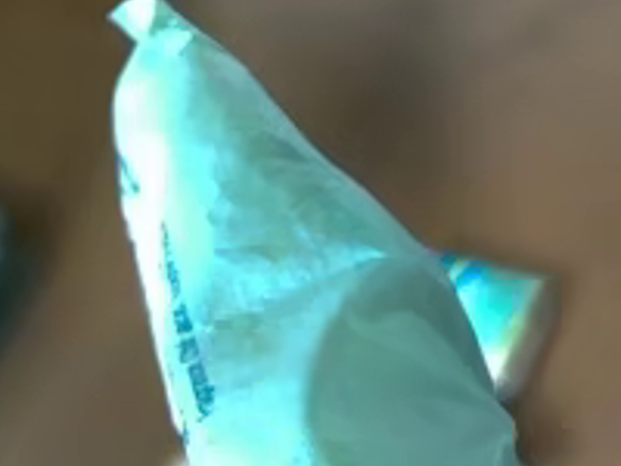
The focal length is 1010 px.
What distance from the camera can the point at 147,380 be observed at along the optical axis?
590 mm

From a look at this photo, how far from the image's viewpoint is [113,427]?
0.588 m

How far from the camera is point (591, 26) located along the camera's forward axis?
53.3 centimetres

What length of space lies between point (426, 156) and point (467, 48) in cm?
7.2

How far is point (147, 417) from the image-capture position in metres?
0.578

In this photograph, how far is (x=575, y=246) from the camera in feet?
1.578

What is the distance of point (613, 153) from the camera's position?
1.617 ft

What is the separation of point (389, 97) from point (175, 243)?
50.1 cm

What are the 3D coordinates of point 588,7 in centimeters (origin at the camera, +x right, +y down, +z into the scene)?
(15.3, -12.3, 54.1)

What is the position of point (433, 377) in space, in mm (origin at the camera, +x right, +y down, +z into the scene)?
(10, 12, 85)

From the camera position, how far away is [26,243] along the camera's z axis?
2.316 ft

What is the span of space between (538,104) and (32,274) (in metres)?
0.358

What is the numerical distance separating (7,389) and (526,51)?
381mm

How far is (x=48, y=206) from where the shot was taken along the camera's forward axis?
0.709m

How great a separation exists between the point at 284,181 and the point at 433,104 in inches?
18.86

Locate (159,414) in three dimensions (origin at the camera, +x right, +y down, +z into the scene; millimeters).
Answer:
(-83, 101, 574)

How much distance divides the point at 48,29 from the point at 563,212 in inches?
19.25

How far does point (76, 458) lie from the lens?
0.594 m
